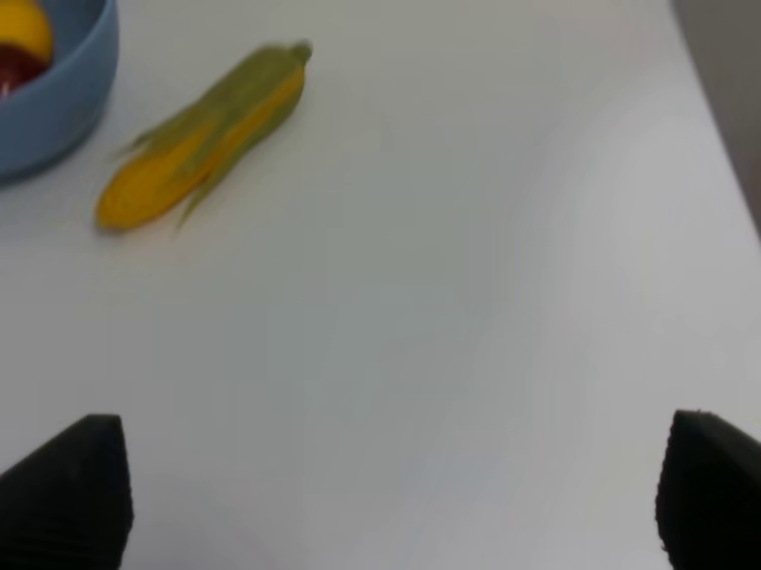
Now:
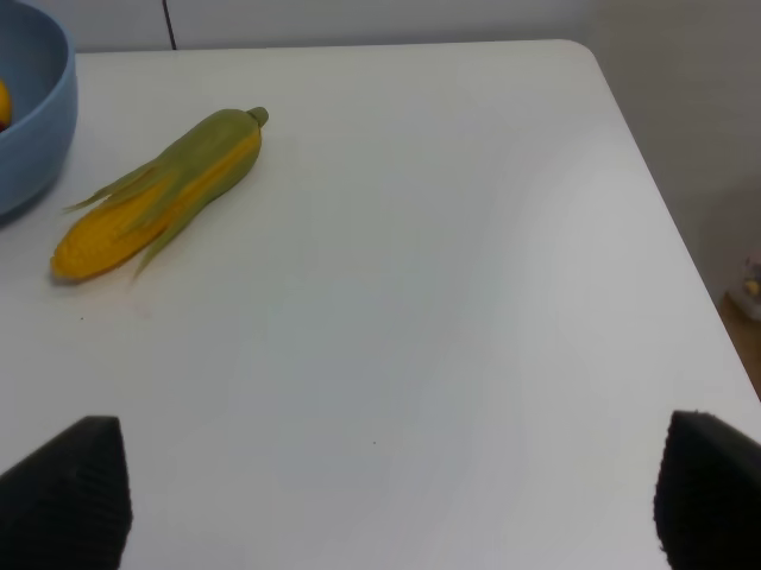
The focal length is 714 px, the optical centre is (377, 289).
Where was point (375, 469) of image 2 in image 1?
[419, 429]
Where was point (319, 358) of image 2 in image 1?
[363, 312]
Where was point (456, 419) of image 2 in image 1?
[502, 380]
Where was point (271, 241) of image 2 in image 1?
[316, 188]
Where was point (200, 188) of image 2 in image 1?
[243, 132]
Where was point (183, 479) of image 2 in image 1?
[230, 433]
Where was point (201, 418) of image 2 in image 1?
[246, 372]
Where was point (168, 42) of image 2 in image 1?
out of view
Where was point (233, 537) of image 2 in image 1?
[279, 492]
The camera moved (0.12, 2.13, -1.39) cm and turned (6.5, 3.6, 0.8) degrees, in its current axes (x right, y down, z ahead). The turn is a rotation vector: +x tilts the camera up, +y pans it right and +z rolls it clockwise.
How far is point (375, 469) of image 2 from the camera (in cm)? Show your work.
Match in image 1: (419, 429)
Lens distortion: small
Corrected for the turn = (419, 429) rotated by (-6.5, -3.6, -0.8) degrees = (377, 515)
Parallax in y = 515 - 469 = 46 px
Pixels from centre = 515 - 289 = 226 px
Depth = (focal length · move down - pixels from centre · move ahead) / parallax = (714 · 2.13 - 226 · (-1.39)) / 46 = (1520.82 - (-314.14)) / 46 = 1834.96 / 46 = 39.9 cm
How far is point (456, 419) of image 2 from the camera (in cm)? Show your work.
Match in image 1: (502, 380)
Lens distortion: small
Corrected for the turn = (502, 380) rotated by (-6.5, -3.6, -0.8) degrees = (460, 461)
Parallax in y = 461 - 419 = 42 px
Pixels from centre = 461 - 289 = 172 px
Depth = (focal length · move down - pixels from centre · move ahead) / parallax = (714 · 2.13 - 172 · (-1.39)) / 42 = (1520.82 - (-239.08)) / 42 = 1759.9 / 42 = 41.9 cm
